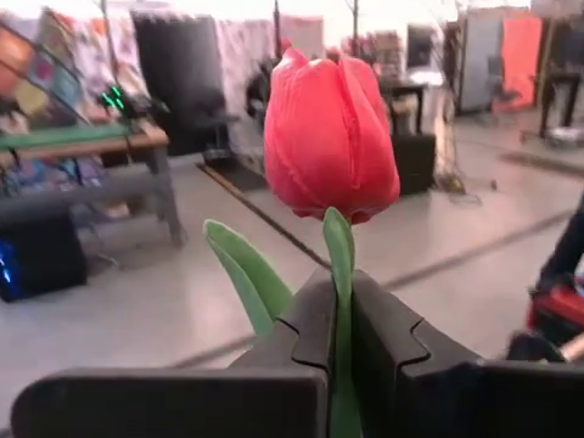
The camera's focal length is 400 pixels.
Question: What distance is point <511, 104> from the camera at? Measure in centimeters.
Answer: 574.9 centimeters, roughly.

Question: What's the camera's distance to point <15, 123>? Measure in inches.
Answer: Its depth is about 126.4 inches.

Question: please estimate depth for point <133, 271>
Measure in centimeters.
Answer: Around 272.7 centimeters.

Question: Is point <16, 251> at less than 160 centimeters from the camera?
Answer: No

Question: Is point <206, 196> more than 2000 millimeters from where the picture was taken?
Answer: Yes

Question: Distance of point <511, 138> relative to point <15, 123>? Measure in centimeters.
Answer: Looks like 592.1 centimeters.

